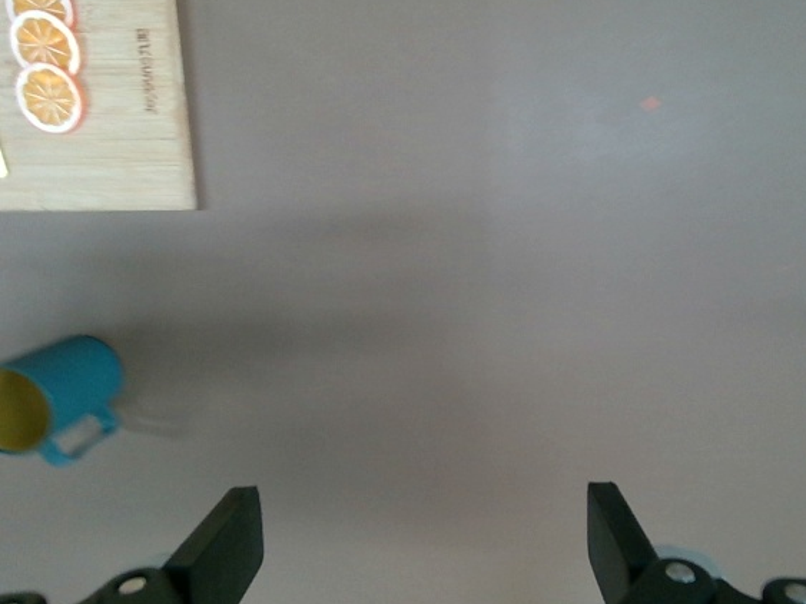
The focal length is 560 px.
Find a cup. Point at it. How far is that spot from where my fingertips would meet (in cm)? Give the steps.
Where the fingertips would meet: pixel (425, 494), depth ≈ 16.4 cm
Cup: pixel (59, 390), depth ≈ 46.0 cm
Ahead = object depth − fingertip depth = 46.0 − 16.4 = 29.6 cm
Right of the fingertips ≈ -32.7 cm
Down from the fingertips ≈ 2.2 cm
Distance = √(ahead² + right² + down²) = √(29.6² + (-32.7)² + 2.2²) = 44.2 cm
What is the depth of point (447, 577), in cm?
57.8
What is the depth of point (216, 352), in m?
0.539
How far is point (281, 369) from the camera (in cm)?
53.9
